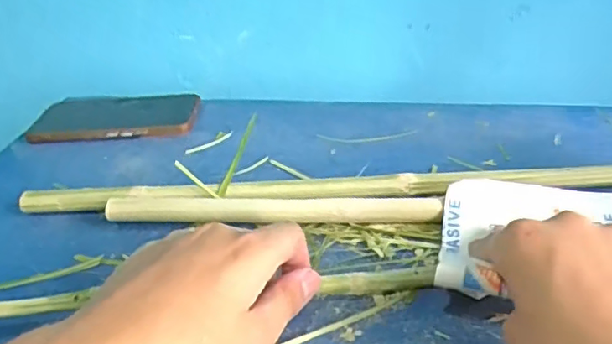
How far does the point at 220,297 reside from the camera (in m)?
0.263

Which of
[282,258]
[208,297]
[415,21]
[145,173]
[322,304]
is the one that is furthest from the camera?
[415,21]

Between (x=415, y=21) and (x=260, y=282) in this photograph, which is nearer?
(x=260, y=282)

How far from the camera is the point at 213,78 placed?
0.801 m

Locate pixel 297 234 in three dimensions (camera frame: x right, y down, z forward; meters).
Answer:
(-0.005, 0.036, 0.322)

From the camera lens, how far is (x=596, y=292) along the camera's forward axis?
23.4cm

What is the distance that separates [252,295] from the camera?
27.7 cm

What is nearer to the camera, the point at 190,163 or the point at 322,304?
the point at 322,304

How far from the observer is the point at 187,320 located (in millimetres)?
251

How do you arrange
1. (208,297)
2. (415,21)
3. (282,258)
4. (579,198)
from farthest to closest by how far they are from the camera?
(415,21) > (579,198) > (282,258) > (208,297)

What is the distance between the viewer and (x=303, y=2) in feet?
2.456

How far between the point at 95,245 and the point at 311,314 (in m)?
0.171

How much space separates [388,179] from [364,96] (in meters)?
0.368

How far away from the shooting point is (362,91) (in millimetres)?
772

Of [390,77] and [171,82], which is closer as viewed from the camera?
[390,77]

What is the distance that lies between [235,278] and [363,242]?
136 millimetres

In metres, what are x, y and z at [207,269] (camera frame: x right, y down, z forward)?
(-0.049, 0.048, 0.275)

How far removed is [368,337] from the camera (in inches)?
12.40

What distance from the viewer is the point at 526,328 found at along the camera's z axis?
0.819 feet

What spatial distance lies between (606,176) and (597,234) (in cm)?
18.8

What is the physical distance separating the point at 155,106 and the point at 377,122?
231 mm

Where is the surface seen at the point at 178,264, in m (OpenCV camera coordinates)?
(-0.063, 0.046, 0.275)

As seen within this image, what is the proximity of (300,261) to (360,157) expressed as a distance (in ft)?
0.571
